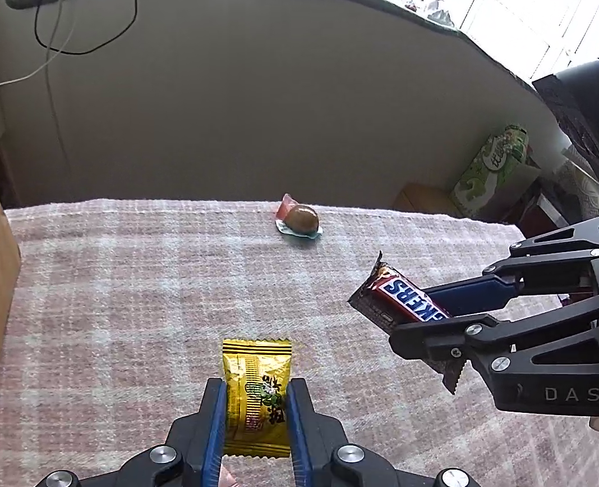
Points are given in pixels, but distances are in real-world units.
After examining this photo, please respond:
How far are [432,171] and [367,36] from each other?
44.3 centimetres

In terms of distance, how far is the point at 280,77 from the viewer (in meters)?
0.59

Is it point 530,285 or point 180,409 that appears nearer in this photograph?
point 530,285

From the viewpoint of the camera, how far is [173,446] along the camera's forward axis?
7.1 cm

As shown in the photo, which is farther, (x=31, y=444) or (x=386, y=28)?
(x=386, y=28)

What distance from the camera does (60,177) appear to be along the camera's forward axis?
0.58 m

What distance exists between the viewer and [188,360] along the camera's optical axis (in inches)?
7.63

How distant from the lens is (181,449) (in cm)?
7.1

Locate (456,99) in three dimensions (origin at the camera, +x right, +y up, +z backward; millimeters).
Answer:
(378, 353, -717)

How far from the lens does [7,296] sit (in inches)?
6.43

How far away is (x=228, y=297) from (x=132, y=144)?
50.2cm

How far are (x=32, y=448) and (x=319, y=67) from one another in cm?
67.6

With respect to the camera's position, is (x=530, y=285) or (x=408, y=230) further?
(x=408, y=230)

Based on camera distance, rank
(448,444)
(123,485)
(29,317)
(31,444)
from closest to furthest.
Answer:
(123,485) < (31,444) < (29,317) < (448,444)

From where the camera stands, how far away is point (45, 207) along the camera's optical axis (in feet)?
0.76

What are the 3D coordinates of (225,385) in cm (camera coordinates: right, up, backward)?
(-2.4, -4.6, -10.5)

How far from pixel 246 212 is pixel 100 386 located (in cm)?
18.3

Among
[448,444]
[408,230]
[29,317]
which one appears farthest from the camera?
[408,230]

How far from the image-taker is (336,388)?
213 mm

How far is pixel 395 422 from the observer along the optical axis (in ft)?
0.69

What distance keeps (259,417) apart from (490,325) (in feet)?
0.33

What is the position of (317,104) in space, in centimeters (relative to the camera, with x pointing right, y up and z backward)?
(4.1, 27.9, -65.5)

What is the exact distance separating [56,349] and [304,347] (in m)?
0.17
